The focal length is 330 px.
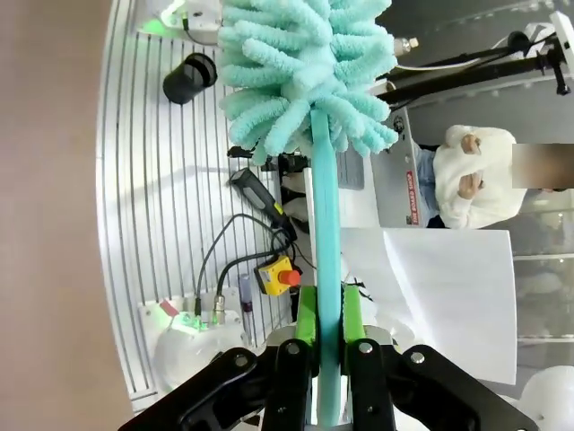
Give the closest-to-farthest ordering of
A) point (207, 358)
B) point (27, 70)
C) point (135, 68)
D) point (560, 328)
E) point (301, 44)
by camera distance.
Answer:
point (301, 44)
point (27, 70)
point (207, 358)
point (135, 68)
point (560, 328)

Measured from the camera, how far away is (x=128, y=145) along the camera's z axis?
58.4 cm

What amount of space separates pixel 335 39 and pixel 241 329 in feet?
2.031

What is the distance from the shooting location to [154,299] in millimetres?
600

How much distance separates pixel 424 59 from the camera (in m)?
2.171

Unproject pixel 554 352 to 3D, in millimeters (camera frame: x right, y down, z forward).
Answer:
(2107, 1040, 1786)

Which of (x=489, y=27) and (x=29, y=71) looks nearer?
(x=29, y=71)

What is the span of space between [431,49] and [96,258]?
8.557 feet

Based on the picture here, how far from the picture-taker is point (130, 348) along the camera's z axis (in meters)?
0.553

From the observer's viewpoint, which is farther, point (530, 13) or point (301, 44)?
point (530, 13)

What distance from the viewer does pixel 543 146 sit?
3.442ft

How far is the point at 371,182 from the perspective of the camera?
99.8cm

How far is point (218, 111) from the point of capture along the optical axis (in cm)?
74.5

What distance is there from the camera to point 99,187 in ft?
1.763

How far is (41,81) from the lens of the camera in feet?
1.119

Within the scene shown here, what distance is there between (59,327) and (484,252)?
673mm

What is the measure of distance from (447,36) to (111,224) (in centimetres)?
257.0

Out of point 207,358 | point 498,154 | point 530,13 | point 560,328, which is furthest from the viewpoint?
point 560,328

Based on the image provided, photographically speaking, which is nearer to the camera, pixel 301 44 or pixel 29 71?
pixel 301 44

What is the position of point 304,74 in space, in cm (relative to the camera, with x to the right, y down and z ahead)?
(0.6, -5.8, 12.1)

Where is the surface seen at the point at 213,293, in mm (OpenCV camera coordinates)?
(-159, 155, 674)

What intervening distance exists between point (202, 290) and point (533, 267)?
2.408 metres

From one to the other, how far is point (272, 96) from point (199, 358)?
0.497 meters
